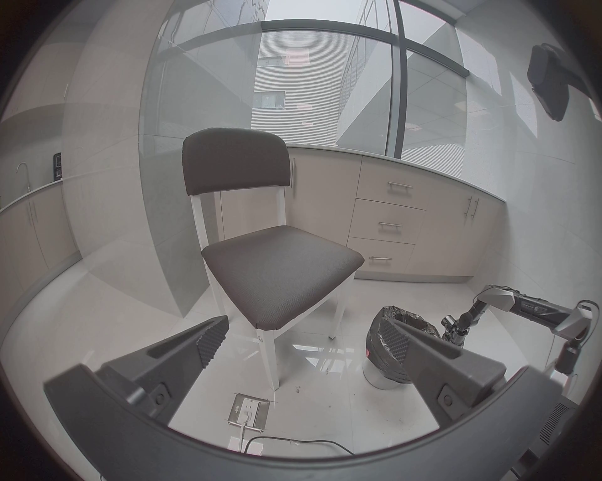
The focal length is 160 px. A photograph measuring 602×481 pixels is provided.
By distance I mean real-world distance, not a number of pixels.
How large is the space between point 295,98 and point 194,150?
115.4cm

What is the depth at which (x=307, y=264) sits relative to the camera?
0.402 meters

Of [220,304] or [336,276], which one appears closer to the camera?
[336,276]

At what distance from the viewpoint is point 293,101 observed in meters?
1.054

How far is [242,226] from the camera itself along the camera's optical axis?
935mm

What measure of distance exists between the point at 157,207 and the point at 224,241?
0.312m

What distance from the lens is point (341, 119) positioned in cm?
108.5

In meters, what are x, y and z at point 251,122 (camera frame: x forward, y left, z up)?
(1.144, 0.415, 0.995)

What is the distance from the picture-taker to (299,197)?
0.840 meters

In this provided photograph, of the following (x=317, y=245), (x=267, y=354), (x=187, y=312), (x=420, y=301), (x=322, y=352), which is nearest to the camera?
(x=267, y=354)

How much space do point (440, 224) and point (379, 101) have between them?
1.072 meters

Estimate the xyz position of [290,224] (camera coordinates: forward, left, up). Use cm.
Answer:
(90.8, 5.9, 9.4)

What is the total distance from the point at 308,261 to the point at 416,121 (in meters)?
1.456

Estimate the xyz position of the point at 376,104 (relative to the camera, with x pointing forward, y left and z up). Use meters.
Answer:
(0.995, -0.609, 1.113)

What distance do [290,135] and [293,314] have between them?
4.418 feet

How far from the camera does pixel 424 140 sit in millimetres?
998

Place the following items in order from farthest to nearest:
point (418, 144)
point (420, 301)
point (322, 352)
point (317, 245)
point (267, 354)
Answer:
point (418, 144) > point (420, 301) > point (322, 352) > point (317, 245) > point (267, 354)

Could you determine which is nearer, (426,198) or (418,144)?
(426,198)

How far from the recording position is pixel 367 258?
0.960 m

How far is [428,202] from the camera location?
774 mm

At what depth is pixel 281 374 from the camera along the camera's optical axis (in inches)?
19.78

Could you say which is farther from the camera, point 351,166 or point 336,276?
point 351,166

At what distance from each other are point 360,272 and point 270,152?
919mm
